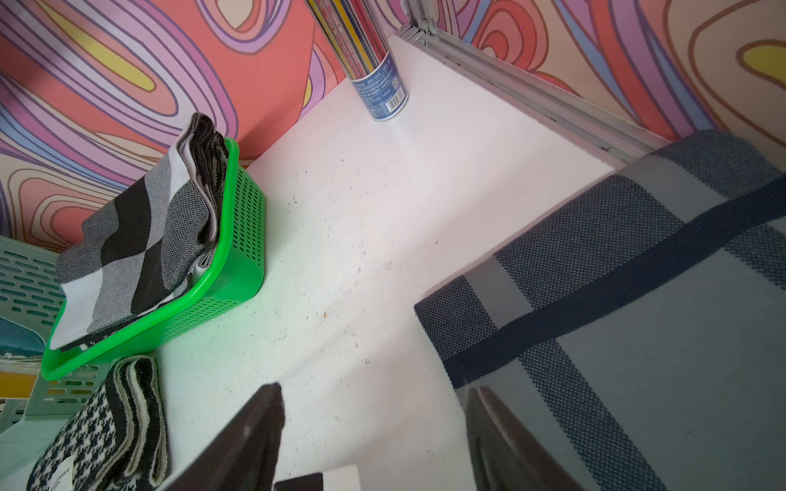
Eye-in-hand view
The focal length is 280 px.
Aligning the TCP with the aluminium rail at [532, 90] requires a shift to the right.
The arm's lateral step to align the jaws with the bright green basket at [243, 237] is 7.4 inches to the left.
For the arm to point straight at the aluminium rail at [532, 90], its up/down shift in the gripper's own frame is 3.8 inches up.
The side of the gripper that the blue-grey plaid folded scarf at [638, 340] is on is the right.
Ignoring sideways offset, the bright green basket at [243, 237] is ahead of the fingertips along the gripper's axis by 10.7 inches.
Counting only the direction the gripper points, the aluminium rail at [532, 90] is ahead of the jaw tips by 13.3 inches.
